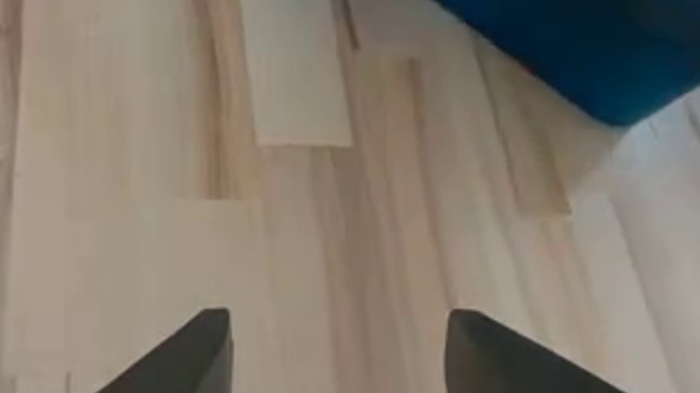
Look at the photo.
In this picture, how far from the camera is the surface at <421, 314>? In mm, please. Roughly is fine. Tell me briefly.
Around 284 mm.
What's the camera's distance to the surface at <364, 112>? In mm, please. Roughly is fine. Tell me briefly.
Its depth is about 324 mm.
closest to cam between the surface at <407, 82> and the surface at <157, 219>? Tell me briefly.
It's the surface at <157, 219>.
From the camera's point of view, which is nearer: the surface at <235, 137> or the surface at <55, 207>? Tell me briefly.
The surface at <55, 207>, by the look of it.
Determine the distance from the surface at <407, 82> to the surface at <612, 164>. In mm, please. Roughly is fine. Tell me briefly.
roughly 103 mm
